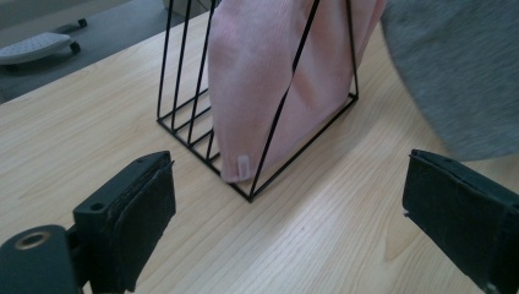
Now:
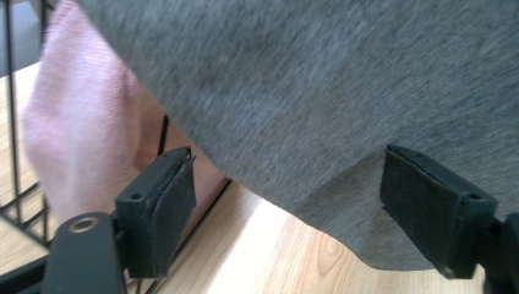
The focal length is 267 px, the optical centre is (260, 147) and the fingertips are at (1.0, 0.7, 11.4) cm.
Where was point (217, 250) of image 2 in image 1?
[312, 176]
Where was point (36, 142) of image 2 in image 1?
[218, 36]
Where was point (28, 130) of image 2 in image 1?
[215, 27]
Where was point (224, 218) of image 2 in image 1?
[324, 150]
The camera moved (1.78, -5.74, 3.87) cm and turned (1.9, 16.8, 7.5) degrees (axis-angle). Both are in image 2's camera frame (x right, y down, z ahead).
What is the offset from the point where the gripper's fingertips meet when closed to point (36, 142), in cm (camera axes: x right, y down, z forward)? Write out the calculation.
Same point in image 1: (218, 36)
Lens distortion: small
Without the rotation = (218, 36) rotated by (-1.9, -16.8, -7.5) degrees = (117, 48)
Parallax in y = 48 - 142 = -94 px
Pixels from centre = 48 - 147 = -99 px
Depth = (focal length · move down - pixels from centre · move ahead) / parallax = (267 · (-5.74) - (-99) · 3.87) / (-94) = (-1532.58 - (-383.13)) / (-94) = -1149.45 / (-94) = 12.2 cm
Right of the camera ≈ -10.4 cm
Down from the camera ≈ -0.2 cm
From the fingertips = (right, down, depth) - fingertips = (-10.4, -0.2, 12.2) - (1.0, 0.7, 11.4) = (-11.4, -0.9, 0.8) cm
Would the fingertips close on that exact spot? no
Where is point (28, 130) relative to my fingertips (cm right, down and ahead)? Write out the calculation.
Same point in image 1: (215, 27)
Lens distortion: small
Without the rotation = (215, 27) rotated by (-1.9, -16.8, -7.5) degrees = (112, 38)
Parallax in y = 38 - 130 = -92 px
Pixels from centre = 38 - 147 = -109 px
Depth = (focal length · move down - pixels from centre · move ahead) / parallax = (267 · (-5.74) - (-109) · 3.87) / (-92) = (-1532.58 - (-421.83)) / (-92) = -1110.75 / (-92) = 12.1 cm
Right of the camera = (x - centre x) · depth / focal length = (28 - 260) · 12.1 / 267 = -10.5 cm
Down from the camera = (y - centre y) · depth / focal length = (130 - 147) · 12.1 / 267 = -0.8 cm
From the fingertips = (right, down, depth) - fingertips = (-10.5, -0.8, 12.1) - (1.0, 0.7, 11.4) = (-11.5, -1.5, 0.7) cm
Would the fingertips close on that exact spot? no
